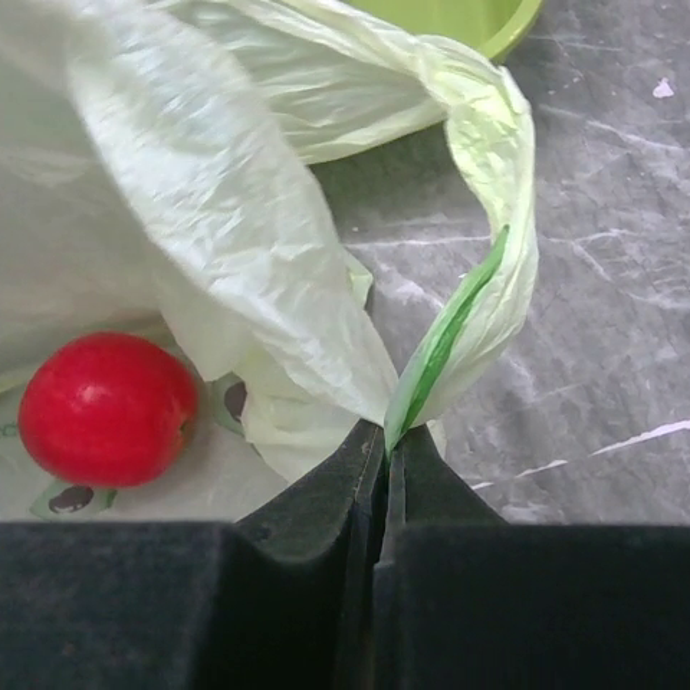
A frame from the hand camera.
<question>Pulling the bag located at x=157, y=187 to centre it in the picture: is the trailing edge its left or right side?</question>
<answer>Left.</answer>
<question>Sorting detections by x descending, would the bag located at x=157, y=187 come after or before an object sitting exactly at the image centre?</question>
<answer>After.</answer>
